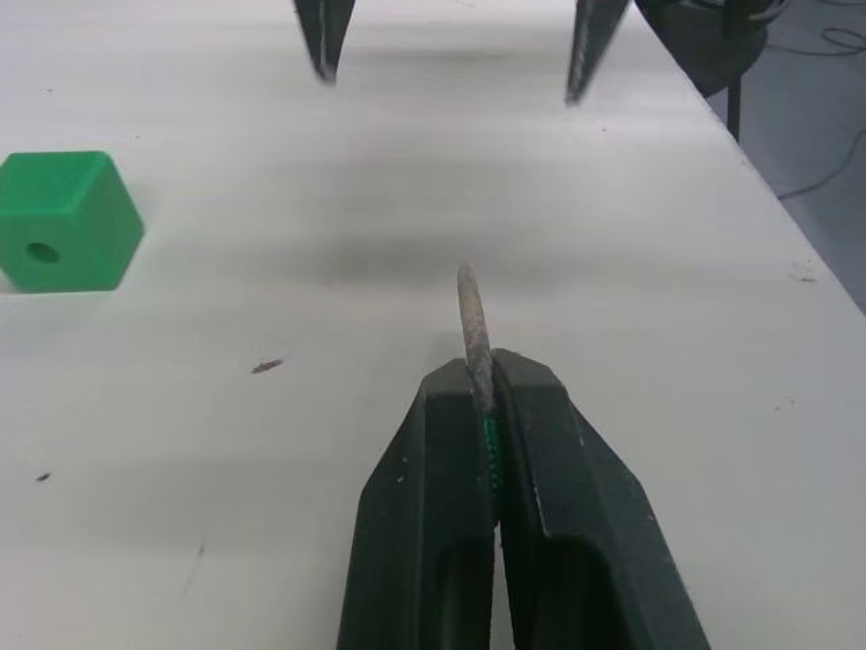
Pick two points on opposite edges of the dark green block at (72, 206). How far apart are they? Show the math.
Real size ≈ 3.9 cm
Endpoints: (72, 152), (72, 291)
Apparent size = 291 − 152 = 139 px
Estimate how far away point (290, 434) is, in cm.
12.0
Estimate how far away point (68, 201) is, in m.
0.14
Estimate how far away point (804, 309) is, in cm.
15.1
